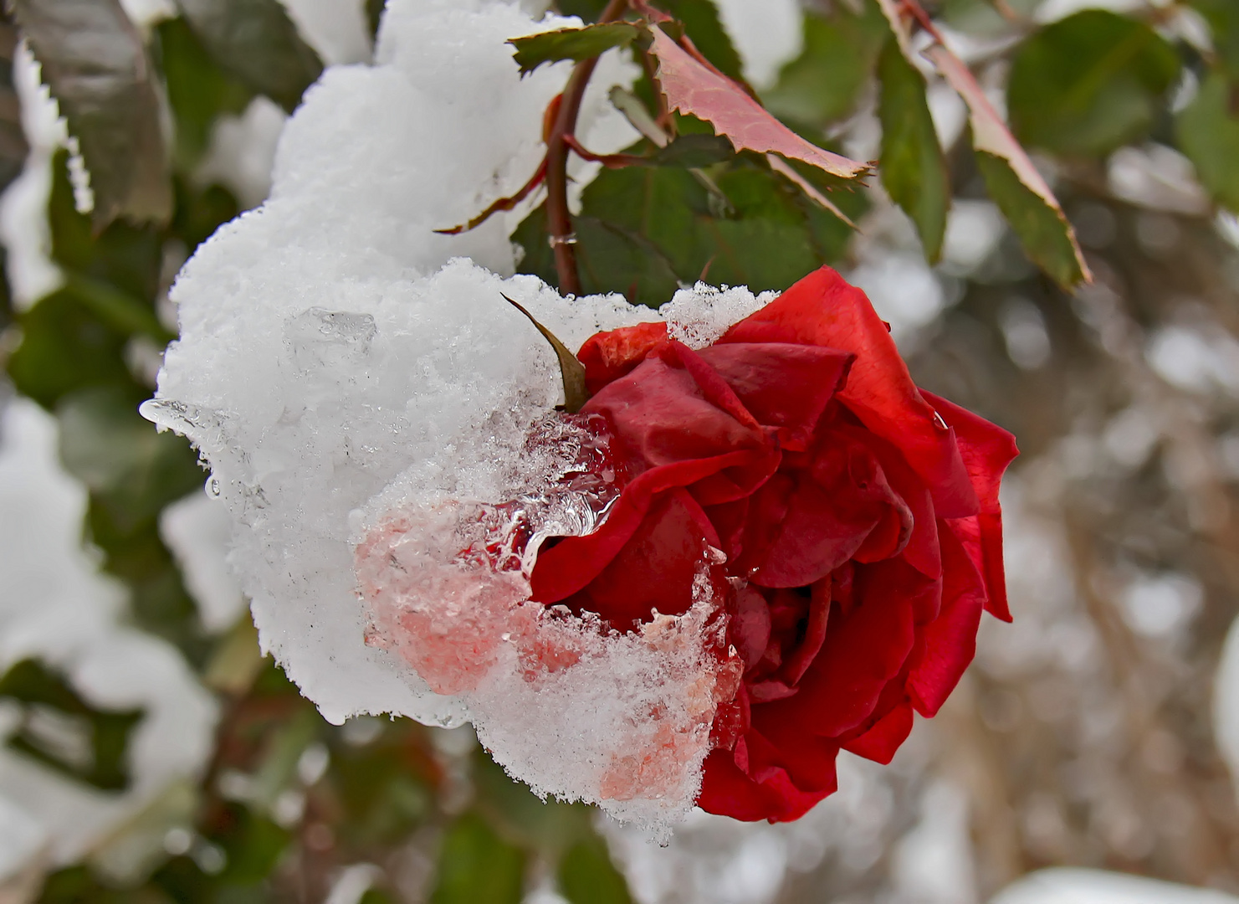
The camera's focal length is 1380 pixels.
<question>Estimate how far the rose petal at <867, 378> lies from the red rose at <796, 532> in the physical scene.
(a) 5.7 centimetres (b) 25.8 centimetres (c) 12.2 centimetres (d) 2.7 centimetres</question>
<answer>d</answer>
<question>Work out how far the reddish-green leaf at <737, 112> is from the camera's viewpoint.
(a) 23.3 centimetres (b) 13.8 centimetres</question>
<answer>a</answer>
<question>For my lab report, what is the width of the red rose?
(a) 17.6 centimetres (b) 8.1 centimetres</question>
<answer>b</answer>
